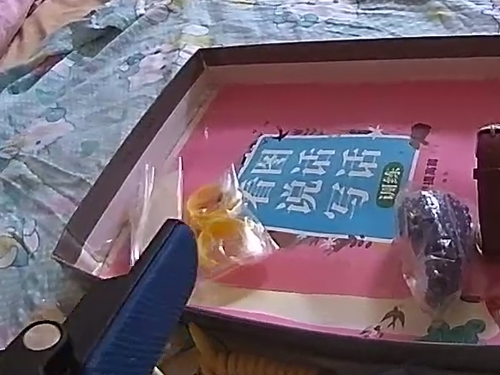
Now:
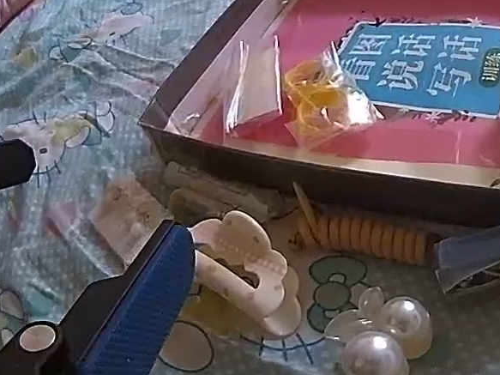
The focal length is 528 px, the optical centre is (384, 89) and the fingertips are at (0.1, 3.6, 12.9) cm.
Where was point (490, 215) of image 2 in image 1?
[380, 353]
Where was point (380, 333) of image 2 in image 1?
out of view
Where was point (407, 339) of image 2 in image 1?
out of view
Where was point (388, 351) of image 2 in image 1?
out of view
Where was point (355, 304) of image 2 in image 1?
out of view
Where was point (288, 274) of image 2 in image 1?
out of view
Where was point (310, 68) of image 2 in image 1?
[211, 192]
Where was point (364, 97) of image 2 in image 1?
[260, 226]
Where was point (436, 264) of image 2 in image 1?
out of view
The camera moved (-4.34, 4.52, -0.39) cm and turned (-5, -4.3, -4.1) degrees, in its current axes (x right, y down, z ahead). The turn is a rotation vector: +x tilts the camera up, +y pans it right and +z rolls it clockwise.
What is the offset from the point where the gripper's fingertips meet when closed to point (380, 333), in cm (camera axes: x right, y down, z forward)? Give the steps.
Same point in image 1: out of view, so can't triangulate
Estimated depth ≈ 19.2 cm
Right of the camera ≈ -0.1 cm
Down from the camera ≈ 9.6 cm
From the fingertips = (right, down, depth) - fingertips = (-0.1, 9.6, 19.2) - (0.1, 3.6, 12.9) = (-0.2, 6.0, 6.3) cm
Would the fingertips close on that exact spot? no
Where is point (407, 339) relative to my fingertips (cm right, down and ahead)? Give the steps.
Same point in image 1: out of view, so can't triangulate
Estimated depth ≈ 19.2 cm
Right of the camera ≈ 0.9 cm
Down from the camera ≈ 9.9 cm
From the fingertips = (right, down, depth) - fingertips = (0.9, 9.9, 19.2) - (0.1, 3.6, 12.9) = (0.8, 6.3, 6.3) cm
Would the fingertips close on that exact spot? no
